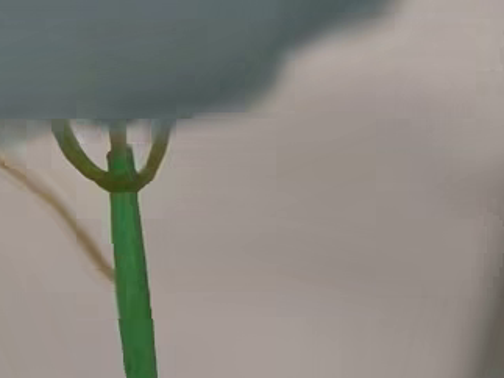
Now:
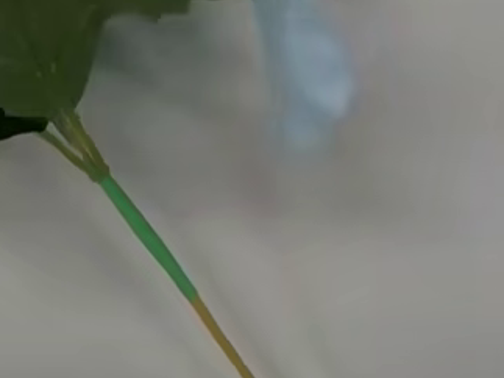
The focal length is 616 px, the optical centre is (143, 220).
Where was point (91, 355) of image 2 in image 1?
out of view
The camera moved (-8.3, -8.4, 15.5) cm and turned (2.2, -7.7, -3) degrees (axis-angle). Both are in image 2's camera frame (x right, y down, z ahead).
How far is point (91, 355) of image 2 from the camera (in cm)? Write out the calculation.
Match in image 1: out of view, so can't triangulate
Depth by eye ≈ 20.7 cm
